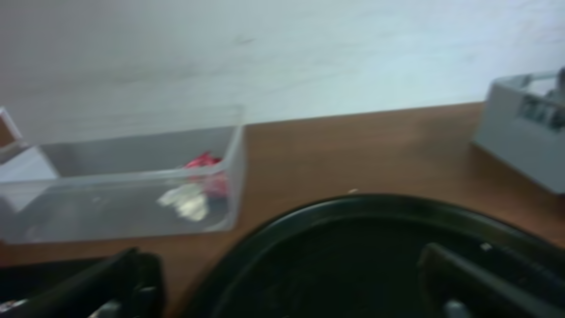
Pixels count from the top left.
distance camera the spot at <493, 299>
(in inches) about 2.5 inches
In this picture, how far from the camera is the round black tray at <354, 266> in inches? about 11.3 inches
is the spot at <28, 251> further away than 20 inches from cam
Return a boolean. false
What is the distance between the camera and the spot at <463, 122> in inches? about 21.6 inches
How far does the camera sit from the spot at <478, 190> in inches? about 14.7 inches
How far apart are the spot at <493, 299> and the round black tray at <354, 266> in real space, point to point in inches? about 9.3 inches
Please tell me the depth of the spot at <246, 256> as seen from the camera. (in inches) about 11.7 inches
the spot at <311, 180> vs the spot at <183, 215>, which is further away the spot at <311, 180>
